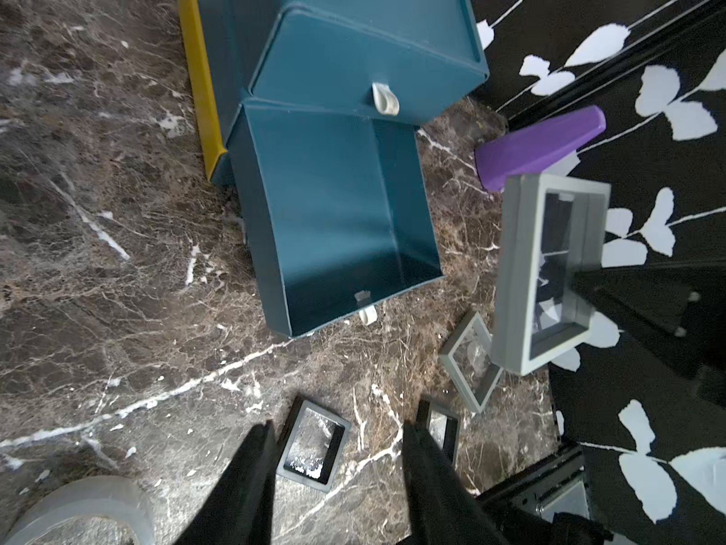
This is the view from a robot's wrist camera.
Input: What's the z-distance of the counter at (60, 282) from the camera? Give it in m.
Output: 0.240 metres from the camera.
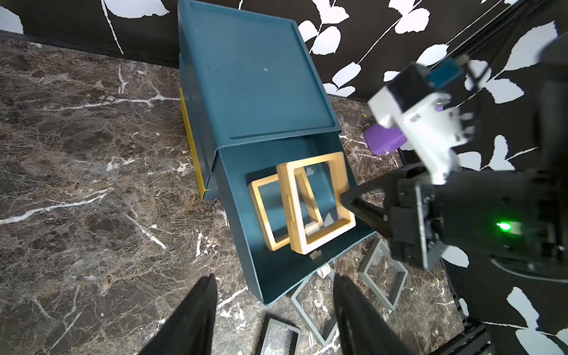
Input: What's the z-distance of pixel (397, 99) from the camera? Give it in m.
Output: 0.161 metres from the camera.
